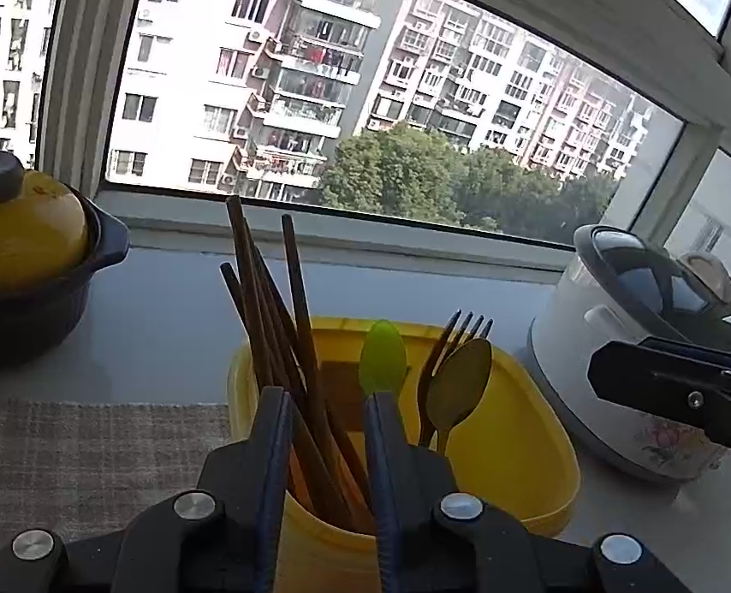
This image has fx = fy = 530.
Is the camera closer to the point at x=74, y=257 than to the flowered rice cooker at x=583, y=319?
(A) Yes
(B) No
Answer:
A
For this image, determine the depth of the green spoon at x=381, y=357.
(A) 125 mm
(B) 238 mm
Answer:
B
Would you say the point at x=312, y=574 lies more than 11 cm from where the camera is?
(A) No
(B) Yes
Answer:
B
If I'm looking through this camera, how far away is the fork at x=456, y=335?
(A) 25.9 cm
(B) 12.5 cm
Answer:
A
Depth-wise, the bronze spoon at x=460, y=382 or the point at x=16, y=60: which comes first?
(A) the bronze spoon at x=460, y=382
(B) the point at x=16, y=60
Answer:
A
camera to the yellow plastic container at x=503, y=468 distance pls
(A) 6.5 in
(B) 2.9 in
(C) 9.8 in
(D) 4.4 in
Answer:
C
